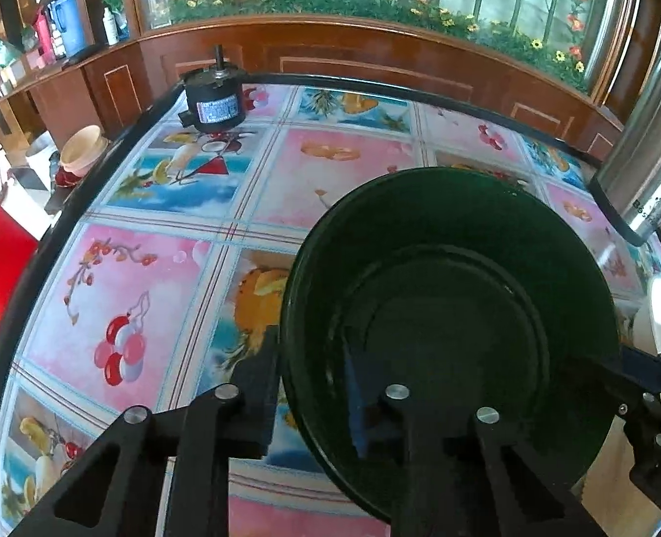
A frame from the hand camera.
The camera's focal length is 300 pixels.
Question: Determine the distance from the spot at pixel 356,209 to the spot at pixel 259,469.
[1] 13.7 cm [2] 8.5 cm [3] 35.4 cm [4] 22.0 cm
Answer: [1] 13.7 cm

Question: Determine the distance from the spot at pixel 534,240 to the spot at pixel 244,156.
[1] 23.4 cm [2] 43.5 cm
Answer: [1] 23.4 cm

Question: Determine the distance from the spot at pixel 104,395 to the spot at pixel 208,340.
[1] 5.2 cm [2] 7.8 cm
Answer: [2] 7.8 cm

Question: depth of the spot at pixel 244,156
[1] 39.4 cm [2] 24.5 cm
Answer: [2] 24.5 cm

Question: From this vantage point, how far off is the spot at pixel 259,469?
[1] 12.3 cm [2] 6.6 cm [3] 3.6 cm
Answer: [1] 12.3 cm

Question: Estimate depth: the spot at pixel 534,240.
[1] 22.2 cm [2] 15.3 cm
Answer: [2] 15.3 cm

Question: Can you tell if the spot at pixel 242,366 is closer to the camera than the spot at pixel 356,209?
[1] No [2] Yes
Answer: [2] Yes

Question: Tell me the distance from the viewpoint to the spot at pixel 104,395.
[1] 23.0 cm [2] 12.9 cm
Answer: [2] 12.9 cm

